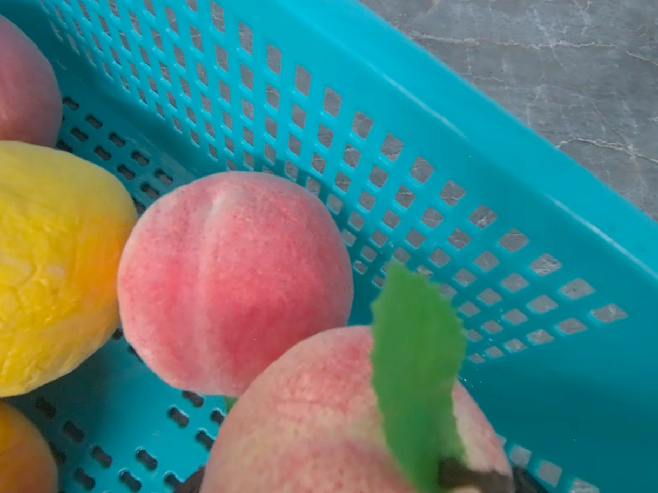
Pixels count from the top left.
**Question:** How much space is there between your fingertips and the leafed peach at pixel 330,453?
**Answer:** approx. 37 millimeters

